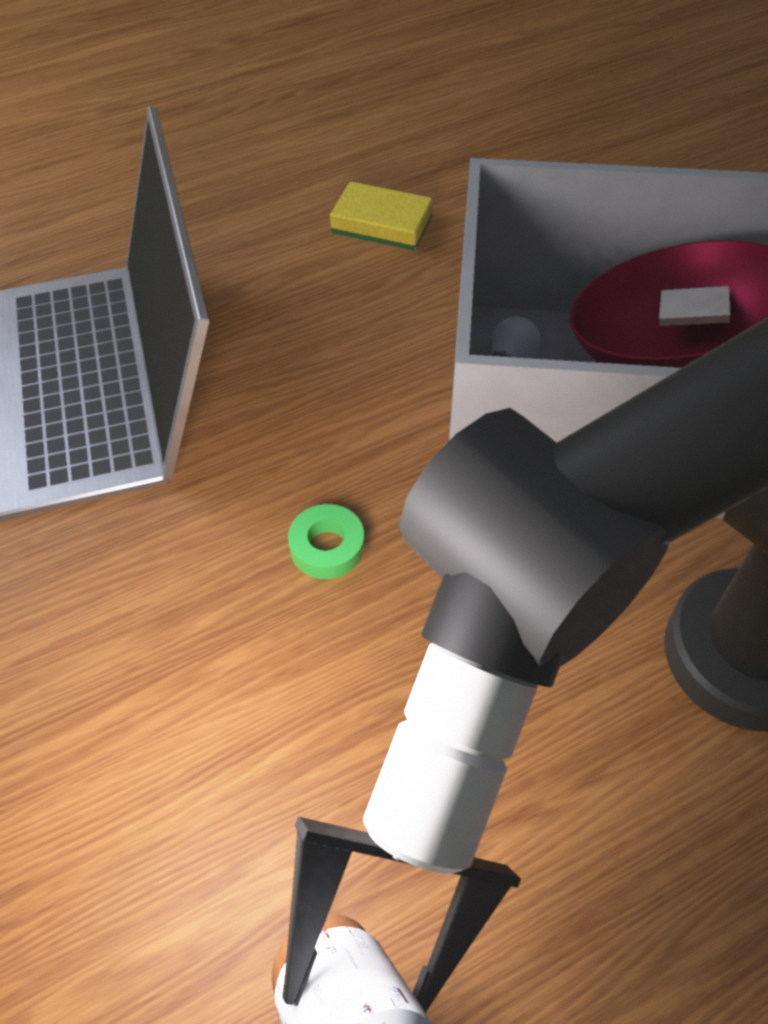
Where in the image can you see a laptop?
[103,362]

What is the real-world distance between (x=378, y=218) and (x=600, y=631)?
2.127ft

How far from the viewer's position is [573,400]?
26.94 inches

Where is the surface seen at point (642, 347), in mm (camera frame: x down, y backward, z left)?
(-154, -834, -241)

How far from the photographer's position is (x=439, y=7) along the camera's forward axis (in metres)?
1.32

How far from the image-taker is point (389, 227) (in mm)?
986

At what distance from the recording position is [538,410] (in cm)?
69.7

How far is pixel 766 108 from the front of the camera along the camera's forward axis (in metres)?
1.16

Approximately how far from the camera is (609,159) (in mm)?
1097

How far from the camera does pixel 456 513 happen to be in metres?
0.45

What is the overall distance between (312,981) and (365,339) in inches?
24.49

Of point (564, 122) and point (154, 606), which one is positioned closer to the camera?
point (154, 606)

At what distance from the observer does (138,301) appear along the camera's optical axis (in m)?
0.90

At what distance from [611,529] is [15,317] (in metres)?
0.73

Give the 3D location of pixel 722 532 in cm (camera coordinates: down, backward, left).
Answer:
(1.8, -77.9, -29.5)

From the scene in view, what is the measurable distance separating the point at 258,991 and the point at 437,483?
1.187 ft

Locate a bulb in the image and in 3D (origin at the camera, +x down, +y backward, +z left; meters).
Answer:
[515, 339], at (-0.165, -0.855, -0.126)

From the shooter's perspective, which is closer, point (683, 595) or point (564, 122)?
point (683, 595)

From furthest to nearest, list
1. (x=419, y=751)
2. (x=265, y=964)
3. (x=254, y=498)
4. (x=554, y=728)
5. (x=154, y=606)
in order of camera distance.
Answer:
1. (x=254, y=498)
2. (x=154, y=606)
3. (x=554, y=728)
4. (x=265, y=964)
5. (x=419, y=751)
